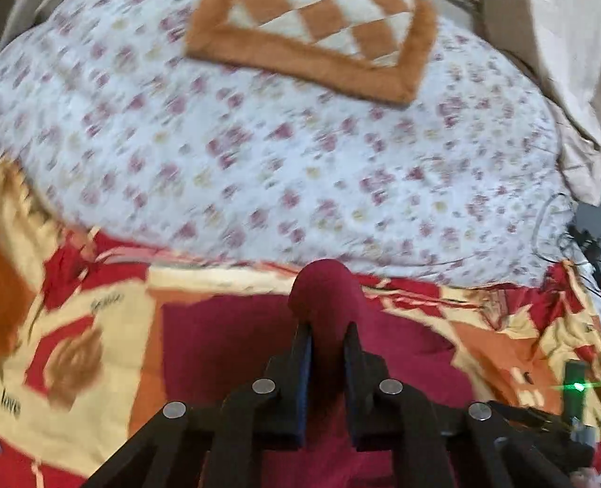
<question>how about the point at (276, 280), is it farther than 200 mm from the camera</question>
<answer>yes</answer>
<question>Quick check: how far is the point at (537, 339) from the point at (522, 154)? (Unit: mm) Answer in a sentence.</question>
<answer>That's roughly 429 mm.</answer>
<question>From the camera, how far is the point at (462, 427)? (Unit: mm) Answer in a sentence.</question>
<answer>The depth is 57 mm.</answer>
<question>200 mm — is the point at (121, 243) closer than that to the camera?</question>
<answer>no</answer>
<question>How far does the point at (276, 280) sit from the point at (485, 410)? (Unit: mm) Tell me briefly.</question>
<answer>Looks like 403 mm.</answer>
